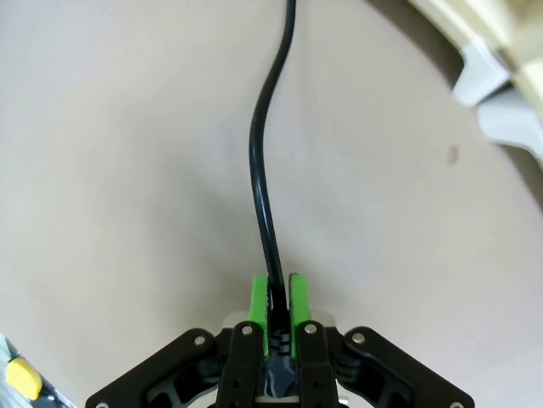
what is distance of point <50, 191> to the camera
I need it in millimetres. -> 177 millimetres
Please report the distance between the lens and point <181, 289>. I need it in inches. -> 7.5 inches
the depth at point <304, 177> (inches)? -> 7.6 inches
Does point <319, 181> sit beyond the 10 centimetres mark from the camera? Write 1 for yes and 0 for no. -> 1
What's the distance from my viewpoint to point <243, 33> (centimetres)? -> 18.5 centimetres
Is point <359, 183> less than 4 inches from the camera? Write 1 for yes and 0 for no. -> 0
